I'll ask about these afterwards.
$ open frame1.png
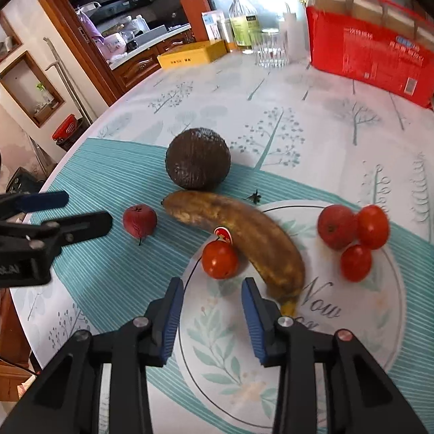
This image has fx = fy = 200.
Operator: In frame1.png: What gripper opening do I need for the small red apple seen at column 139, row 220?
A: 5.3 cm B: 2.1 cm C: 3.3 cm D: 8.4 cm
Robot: C: 3.3 cm
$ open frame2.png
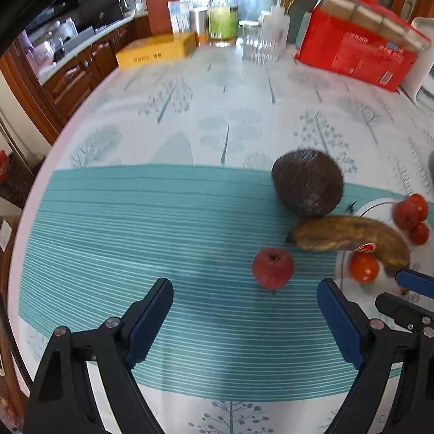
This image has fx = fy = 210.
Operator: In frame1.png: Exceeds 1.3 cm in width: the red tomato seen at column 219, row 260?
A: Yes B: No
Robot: A: Yes
